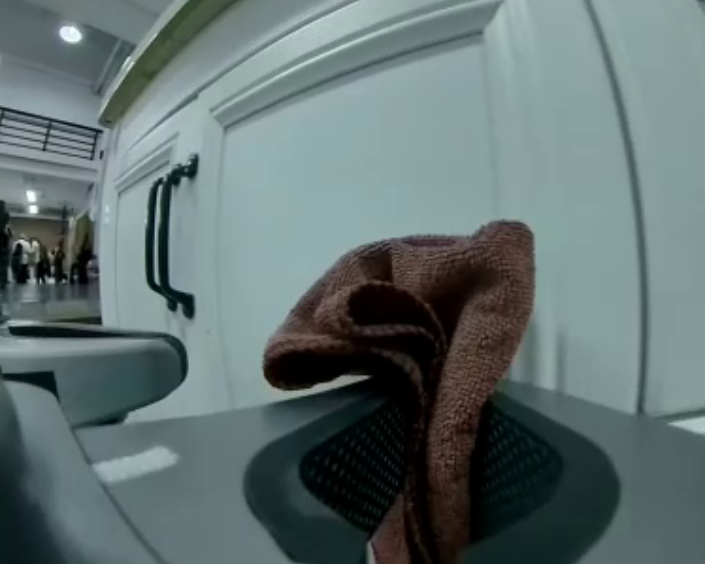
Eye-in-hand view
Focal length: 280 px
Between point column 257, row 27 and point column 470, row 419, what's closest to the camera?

Point column 470, row 419.

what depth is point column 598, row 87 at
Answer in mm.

64 mm.

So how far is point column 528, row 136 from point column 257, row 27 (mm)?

227 mm.

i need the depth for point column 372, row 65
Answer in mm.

126 mm.

